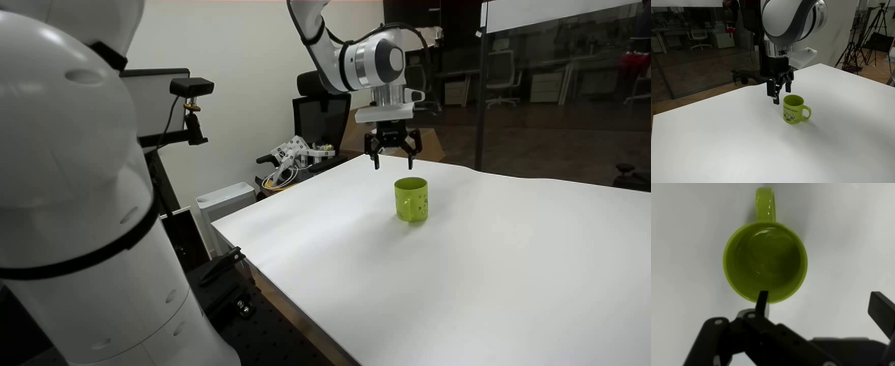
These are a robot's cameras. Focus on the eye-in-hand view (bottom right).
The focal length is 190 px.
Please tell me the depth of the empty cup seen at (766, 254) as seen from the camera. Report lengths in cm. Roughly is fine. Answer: The empty cup seen at (766, 254) sits about 27 centimeters away.
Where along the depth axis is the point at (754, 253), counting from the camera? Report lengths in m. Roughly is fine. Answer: The camera is 0.27 meters from the point at (754, 253).
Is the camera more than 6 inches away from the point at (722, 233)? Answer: yes
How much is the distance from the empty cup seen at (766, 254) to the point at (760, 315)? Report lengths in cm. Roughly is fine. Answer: About 16 centimeters apart.
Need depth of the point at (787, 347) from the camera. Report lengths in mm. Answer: Around 82 millimeters.
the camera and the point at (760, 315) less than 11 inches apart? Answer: yes
